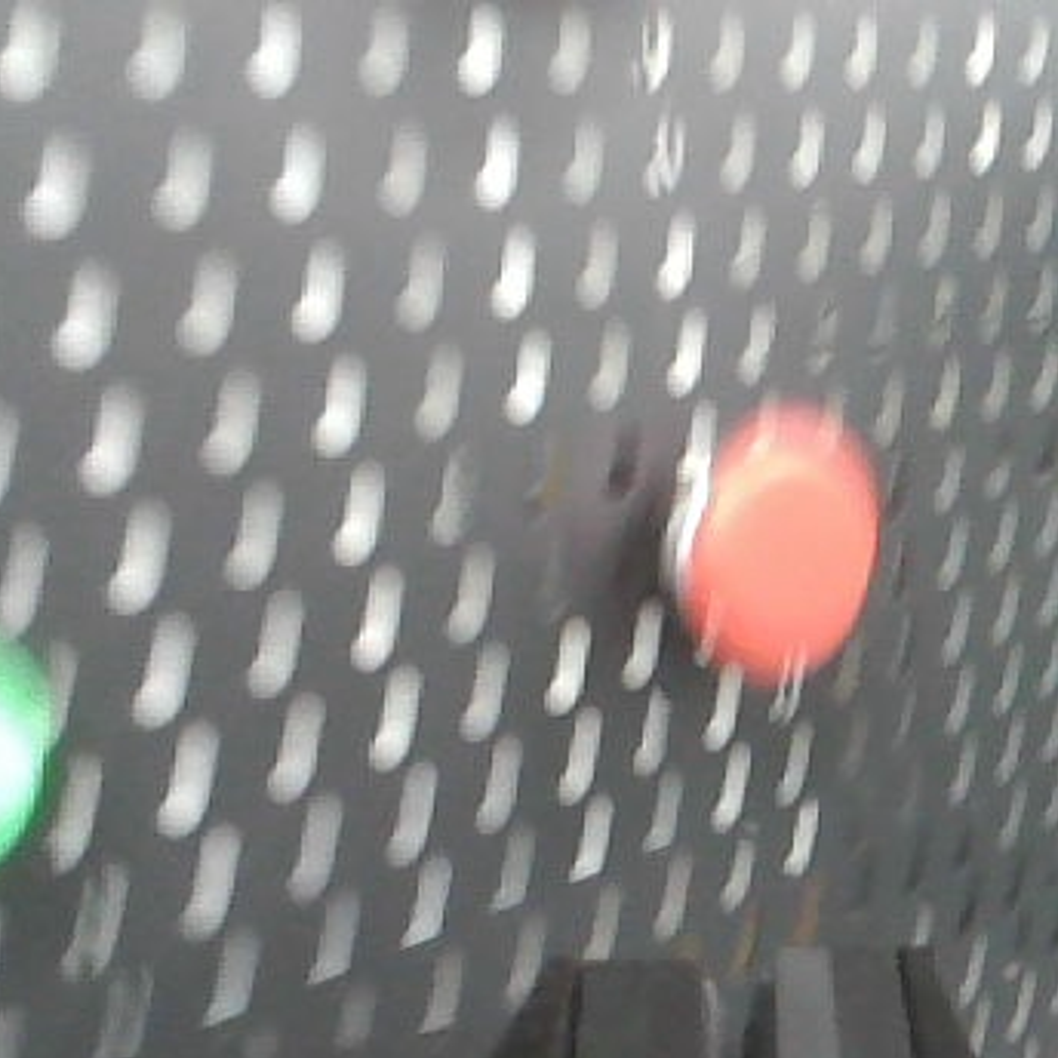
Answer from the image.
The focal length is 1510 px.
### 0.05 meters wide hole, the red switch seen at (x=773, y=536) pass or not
yes

